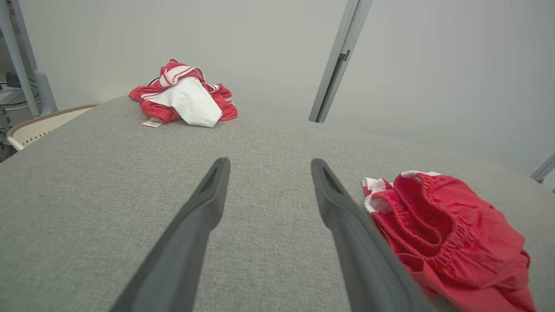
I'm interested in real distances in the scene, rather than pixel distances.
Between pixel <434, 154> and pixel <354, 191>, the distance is 31cm.
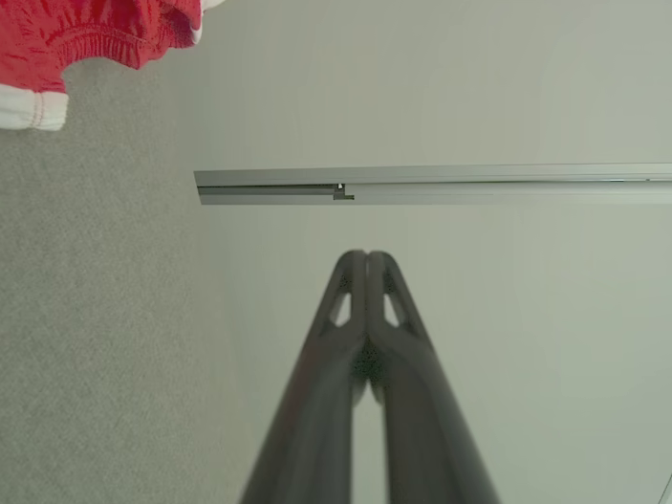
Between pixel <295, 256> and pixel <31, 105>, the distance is 61cm.
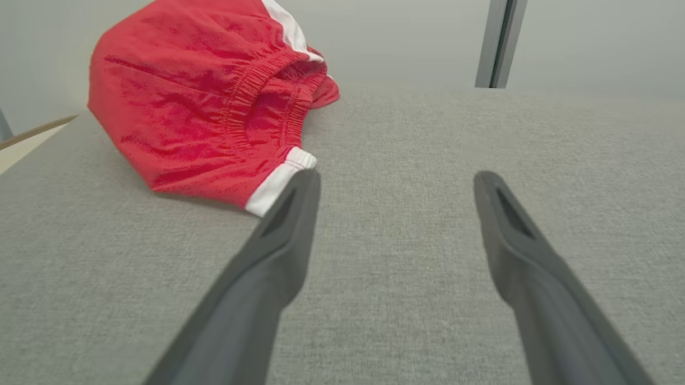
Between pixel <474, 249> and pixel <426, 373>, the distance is 8cm.
